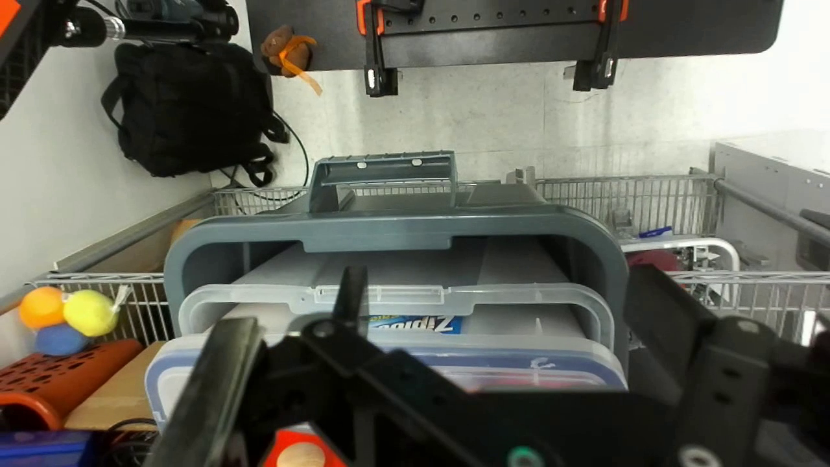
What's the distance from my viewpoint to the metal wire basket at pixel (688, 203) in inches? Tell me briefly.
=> Roughly 50.2 inches from the viewpoint.
